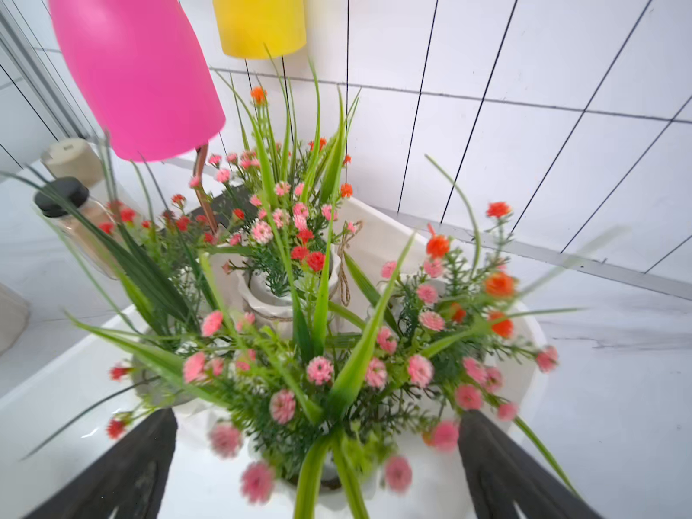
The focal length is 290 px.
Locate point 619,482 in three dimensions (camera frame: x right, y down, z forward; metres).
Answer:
(0.190, 0.145, 0.225)

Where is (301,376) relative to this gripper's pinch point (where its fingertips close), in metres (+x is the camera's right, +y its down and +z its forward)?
(-0.008, -0.008, 0.016)

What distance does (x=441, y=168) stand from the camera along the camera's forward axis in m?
0.348

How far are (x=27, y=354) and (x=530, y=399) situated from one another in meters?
0.445

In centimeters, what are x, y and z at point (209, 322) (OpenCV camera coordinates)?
(-5.5, 2.4, 11.2)

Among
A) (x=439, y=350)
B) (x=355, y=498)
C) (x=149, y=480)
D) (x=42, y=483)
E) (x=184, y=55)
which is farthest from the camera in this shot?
(x=42, y=483)

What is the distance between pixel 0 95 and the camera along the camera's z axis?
0.460 metres

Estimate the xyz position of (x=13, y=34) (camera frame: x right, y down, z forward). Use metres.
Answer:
(-0.579, -0.365, 0.444)

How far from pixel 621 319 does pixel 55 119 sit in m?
0.947

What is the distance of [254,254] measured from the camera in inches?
7.48

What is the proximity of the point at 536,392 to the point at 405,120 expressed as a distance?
262mm

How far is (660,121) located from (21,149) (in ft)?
3.027

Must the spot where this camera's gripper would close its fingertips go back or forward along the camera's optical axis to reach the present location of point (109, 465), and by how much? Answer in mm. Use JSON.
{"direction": "back", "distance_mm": 33}

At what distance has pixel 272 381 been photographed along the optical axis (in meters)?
0.107

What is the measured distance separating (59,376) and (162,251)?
0.126 meters

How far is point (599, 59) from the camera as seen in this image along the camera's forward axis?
0.808ft

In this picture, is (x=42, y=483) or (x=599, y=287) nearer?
(x=42, y=483)

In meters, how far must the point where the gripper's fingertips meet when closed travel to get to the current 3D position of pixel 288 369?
0.023

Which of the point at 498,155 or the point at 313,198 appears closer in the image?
the point at 313,198

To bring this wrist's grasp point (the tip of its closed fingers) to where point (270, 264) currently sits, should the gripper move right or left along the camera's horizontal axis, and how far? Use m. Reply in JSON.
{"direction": "left", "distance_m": 0.041}

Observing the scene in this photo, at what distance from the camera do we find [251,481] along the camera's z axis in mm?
87

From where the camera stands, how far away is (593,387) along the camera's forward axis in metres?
0.264

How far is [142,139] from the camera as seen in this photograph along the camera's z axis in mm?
176

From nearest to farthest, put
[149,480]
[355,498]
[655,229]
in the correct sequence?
[149,480] < [355,498] < [655,229]

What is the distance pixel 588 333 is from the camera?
29.5cm

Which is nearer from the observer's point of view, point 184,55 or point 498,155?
point 184,55

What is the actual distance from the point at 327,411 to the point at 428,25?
0.299m
